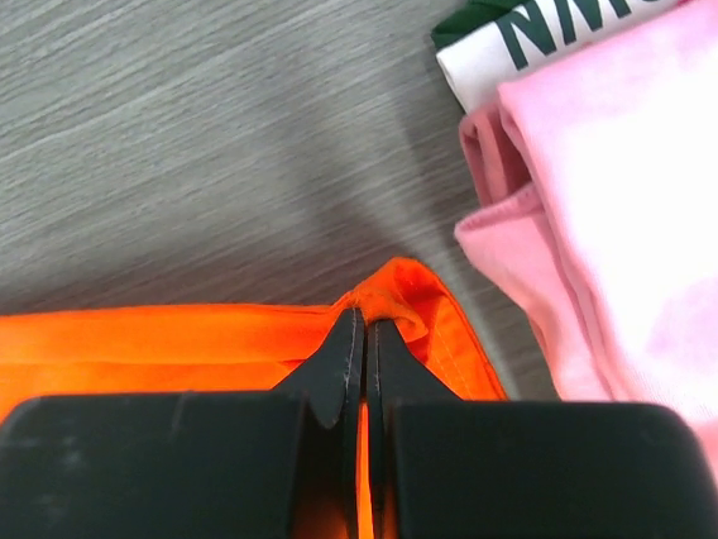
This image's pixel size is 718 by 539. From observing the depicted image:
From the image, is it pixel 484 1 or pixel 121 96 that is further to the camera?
pixel 121 96

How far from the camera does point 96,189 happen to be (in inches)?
8.37

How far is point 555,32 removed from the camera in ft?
0.524

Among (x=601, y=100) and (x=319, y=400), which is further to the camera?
(x=601, y=100)

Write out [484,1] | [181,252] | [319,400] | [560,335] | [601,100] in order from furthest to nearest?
1. [181,252]
2. [484,1]
3. [560,335]
4. [601,100]
5. [319,400]

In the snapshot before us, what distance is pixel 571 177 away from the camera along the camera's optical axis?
10.8cm

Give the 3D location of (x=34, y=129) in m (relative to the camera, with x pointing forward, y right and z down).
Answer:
(0.210, -0.136, -0.059)

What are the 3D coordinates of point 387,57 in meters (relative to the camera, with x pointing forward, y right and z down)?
(0.189, 0.011, -0.081)

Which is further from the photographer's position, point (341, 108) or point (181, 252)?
point (181, 252)

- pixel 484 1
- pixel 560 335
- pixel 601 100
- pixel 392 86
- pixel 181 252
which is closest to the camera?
pixel 601 100

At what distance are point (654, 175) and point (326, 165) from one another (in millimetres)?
124

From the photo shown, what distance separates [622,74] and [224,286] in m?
0.168

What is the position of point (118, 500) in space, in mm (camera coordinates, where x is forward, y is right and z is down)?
(31, -15, 14)

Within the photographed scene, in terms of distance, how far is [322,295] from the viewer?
21.2 centimetres

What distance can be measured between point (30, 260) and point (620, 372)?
0.236 m

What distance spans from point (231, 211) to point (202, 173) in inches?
0.77

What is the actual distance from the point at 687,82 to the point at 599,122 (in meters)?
0.019

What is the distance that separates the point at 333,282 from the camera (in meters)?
0.210

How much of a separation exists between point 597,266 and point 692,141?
0.033 meters

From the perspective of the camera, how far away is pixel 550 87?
0.362ft

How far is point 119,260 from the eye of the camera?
0.218 metres

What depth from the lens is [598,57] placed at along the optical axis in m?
0.110

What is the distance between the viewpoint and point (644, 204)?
106 mm
